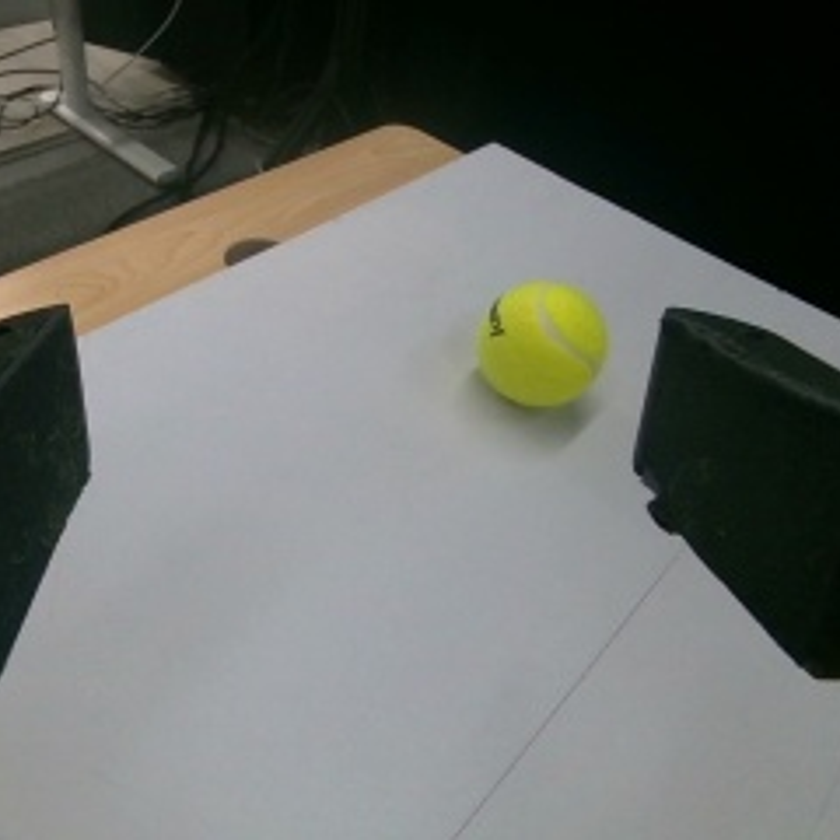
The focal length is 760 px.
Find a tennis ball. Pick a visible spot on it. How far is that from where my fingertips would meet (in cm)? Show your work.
Where the fingertips would meet: at (347, 386), depth ≈ 10.8 cm
Tennis ball: at (544, 330), depth ≈ 37.7 cm
Forward = object depth - fingertip depth = 37.7 - 10.8 = 26.9 cm
Right of the fingertips ≈ 11.0 cm
Down from the fingertips ≈ -4.0 cm
Total distance = √(forward² + right² + down²) = √(26.9² + 11.0² + (-4.0)²) = 29.3 cm
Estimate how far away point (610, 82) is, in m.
1.166
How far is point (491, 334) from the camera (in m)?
0.395
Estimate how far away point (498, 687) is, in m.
0.304
